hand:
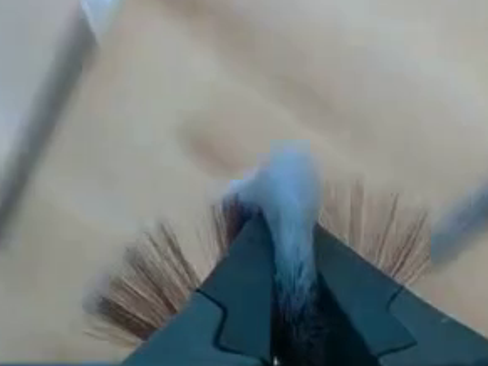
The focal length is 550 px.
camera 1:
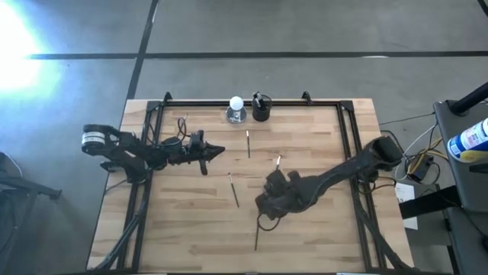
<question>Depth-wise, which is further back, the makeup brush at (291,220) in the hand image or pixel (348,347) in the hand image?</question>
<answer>The farther one is the makeup brush at (291,220) in the hand image.</answer>
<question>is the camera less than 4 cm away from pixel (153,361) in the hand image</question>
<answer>no</answer>
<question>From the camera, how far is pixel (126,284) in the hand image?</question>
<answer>Around 21.8 cm.</answer>
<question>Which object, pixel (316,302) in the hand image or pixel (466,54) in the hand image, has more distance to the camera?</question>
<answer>It's pixel (466,54) in the hand image.</answer>
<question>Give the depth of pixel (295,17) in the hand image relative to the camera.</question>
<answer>That's 23.7 cm.</answer>
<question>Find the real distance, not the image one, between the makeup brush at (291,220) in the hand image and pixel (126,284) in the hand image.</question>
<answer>13.4 cm or so.</answer>
